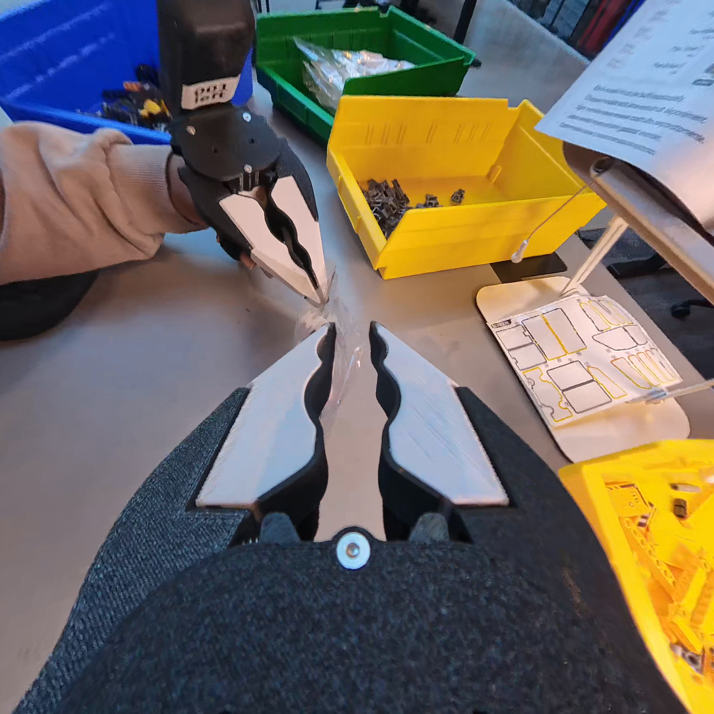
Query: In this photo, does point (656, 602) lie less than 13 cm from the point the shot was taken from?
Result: No.
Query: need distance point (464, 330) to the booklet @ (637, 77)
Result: Approx. 22.4 cm.
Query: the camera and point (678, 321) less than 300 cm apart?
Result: Yes.
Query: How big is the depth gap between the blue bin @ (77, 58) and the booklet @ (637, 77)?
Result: Approx. 20.0 cm.
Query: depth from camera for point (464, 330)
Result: Approx. 34.2 cm.
